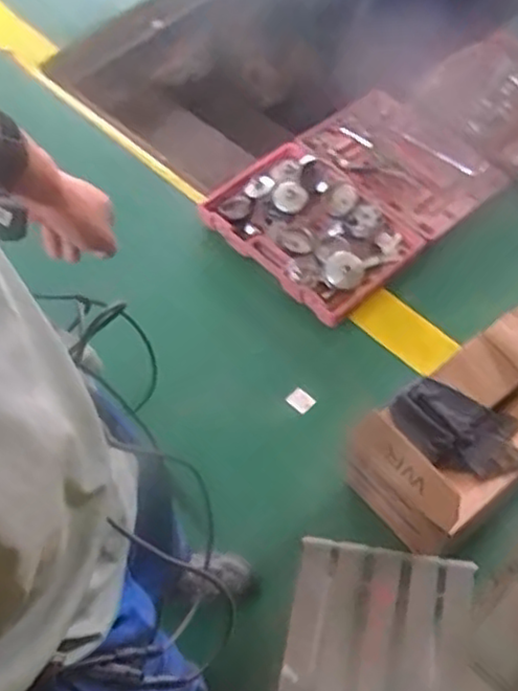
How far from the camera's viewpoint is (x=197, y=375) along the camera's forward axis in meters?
1.67

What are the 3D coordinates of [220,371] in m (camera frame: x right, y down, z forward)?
(-0.085, 0.064, 1.683)

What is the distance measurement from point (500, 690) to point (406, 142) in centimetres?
139.0

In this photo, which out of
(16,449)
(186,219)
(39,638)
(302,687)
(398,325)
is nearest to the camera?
(16,449)

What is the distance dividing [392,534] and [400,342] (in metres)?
0.46

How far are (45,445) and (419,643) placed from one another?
0.86 m

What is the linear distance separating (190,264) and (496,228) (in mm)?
789

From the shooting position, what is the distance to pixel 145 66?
2.50 m

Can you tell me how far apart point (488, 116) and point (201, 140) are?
0.91 m

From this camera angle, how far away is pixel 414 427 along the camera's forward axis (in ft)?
4.23

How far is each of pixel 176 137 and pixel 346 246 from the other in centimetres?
92.0

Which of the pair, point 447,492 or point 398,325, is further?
point 398,325

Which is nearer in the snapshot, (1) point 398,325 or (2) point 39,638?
(2) point 39,638

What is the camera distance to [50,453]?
44.9 cm

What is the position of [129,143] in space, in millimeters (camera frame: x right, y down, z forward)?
(-337, -531, 2055)

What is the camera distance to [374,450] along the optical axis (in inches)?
48.60

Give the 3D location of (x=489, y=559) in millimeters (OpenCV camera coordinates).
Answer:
(469, 434, 1359)

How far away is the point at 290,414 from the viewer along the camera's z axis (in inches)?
62.97

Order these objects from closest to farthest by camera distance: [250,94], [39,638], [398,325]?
[39,638] < [398,325] < [250,94]

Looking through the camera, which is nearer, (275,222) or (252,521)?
(252,521)

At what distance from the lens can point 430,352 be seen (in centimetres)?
159.3

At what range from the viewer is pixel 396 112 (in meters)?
1.97

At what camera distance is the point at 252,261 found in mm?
1823
